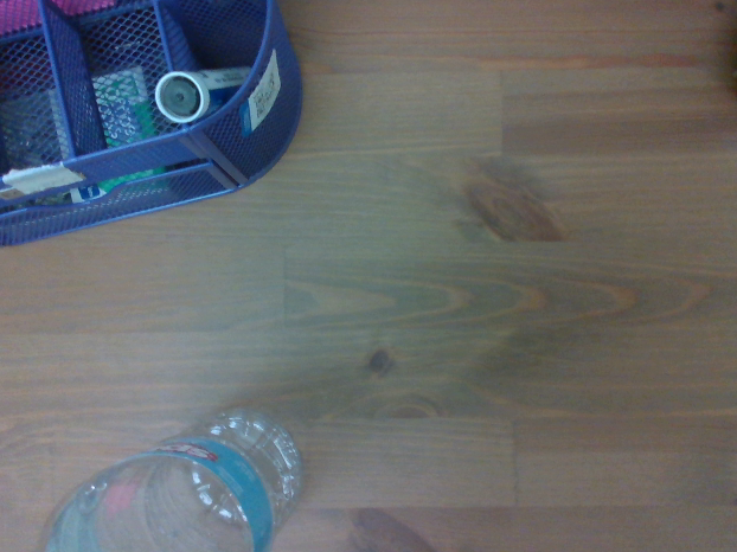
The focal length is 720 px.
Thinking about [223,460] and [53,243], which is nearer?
[223,460]

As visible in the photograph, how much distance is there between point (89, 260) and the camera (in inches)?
15.14

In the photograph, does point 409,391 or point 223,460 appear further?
point 409,391

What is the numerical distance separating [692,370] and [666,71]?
159mm

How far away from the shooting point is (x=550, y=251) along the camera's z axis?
38.2 centimetres

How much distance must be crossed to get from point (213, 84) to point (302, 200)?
0.078m

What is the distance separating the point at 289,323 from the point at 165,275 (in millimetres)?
71

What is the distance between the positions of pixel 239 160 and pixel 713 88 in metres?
0.253

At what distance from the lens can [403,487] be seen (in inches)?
14.89

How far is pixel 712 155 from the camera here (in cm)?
38.4

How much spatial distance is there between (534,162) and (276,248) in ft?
0.477

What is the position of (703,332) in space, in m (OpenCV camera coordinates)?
(0.175, 0.029, 0.380)

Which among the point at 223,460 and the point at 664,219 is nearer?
the point at 223,460

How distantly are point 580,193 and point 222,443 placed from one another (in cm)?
22.8

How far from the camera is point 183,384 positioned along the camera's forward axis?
1.251 feet

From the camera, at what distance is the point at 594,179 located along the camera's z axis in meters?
0.383

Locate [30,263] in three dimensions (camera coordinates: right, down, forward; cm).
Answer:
(-17.9, -0.7, 38.5)

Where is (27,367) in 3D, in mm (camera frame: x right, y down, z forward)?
(-179, 48, 383)

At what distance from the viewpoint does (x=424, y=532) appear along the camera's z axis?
0.377 m

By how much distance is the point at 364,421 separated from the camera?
38.0 centimetres

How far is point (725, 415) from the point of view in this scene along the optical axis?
1.242 ft
